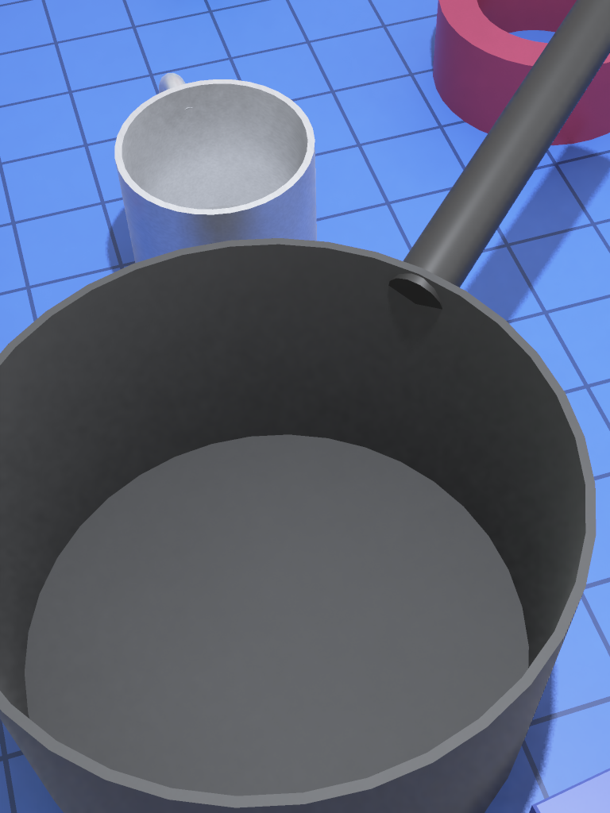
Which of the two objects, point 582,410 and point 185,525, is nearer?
point 185,525

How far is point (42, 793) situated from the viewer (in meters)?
0.43

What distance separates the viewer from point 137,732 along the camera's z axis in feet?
1.43

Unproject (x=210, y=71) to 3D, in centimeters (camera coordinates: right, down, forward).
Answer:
(-5.1, -18.2, 66.3)

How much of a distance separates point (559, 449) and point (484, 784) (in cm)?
10.7

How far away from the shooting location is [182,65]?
66.7cm

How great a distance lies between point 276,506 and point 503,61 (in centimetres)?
25.3

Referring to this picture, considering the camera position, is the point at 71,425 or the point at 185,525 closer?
the point at 71,425

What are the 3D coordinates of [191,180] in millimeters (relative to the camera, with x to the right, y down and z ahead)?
(-54, -107, 577)

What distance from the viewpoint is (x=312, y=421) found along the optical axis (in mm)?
504

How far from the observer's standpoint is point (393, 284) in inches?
16.72

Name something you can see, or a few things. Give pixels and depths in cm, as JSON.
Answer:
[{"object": "pot", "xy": [295, 514], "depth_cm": 49.0}]

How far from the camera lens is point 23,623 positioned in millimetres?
455

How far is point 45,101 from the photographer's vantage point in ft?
2.14

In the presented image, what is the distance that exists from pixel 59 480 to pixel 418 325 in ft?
0.48

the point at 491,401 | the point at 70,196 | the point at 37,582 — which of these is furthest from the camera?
the point at 70,196

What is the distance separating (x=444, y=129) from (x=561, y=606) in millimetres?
326

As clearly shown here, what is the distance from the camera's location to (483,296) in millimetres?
562
